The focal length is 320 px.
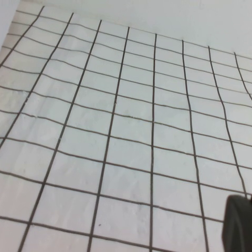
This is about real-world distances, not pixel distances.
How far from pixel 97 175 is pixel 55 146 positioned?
2.05 inches

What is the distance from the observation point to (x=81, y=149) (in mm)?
324

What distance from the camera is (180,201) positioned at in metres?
0.307

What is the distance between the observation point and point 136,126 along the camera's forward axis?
37.5 centimetres

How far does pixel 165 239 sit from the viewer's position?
27.3 centimetres

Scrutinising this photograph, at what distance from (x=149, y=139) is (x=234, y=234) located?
260 millimetres

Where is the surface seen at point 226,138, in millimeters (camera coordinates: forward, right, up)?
(402, 126, -16)

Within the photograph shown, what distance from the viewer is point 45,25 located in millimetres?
501

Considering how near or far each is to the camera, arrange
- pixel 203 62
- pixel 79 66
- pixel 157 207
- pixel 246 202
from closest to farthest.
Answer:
pixel 246 202
pixel 157 207
pixel 79 66
pixel 203 62

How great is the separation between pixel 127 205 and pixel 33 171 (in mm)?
90

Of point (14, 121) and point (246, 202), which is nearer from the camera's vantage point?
point (246, 202)

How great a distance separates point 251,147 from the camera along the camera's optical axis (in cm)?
40.1

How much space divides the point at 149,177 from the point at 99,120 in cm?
9.1

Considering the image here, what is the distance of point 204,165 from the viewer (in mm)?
355

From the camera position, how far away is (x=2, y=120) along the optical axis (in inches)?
12.82

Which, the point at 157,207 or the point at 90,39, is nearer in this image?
the point at 157,207

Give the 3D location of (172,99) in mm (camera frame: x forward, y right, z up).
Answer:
(437, 64, 37)

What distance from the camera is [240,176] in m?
0.356

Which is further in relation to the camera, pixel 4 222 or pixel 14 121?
pixel 14 121

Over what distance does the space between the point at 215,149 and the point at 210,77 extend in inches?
6.64

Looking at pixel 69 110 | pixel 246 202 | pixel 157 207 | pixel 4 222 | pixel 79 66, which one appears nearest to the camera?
pixel 246 202

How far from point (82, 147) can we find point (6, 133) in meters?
0.075

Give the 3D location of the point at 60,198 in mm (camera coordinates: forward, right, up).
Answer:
(275, -57, -63)
